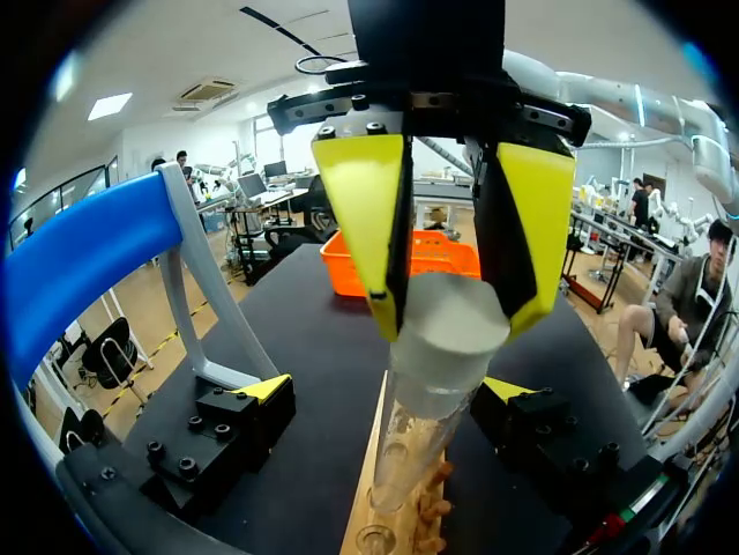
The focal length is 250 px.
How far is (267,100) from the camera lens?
3317mm

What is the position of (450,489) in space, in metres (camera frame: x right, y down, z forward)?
(0.064, 0.185, 0.164)

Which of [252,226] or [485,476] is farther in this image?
[252,226]

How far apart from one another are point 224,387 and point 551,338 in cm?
50.0

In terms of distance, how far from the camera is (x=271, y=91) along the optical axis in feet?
9.643

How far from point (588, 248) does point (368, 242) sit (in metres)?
4.591

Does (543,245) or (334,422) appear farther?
(334,422)

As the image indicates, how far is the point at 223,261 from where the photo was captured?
2.585 metres

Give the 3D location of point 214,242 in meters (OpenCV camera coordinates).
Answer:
(-2.783, -0.781, 3.350)

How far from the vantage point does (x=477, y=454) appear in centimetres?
19.3

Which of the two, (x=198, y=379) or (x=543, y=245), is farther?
(x=198, y=379)

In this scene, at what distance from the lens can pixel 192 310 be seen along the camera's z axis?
1.679 metres

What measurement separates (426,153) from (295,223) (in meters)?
3.425

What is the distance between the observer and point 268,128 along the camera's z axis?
4570 millimetres

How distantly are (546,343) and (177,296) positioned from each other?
0.512 meters

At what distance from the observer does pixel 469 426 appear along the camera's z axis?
22.5 centimetres

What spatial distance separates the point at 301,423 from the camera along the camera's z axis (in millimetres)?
231
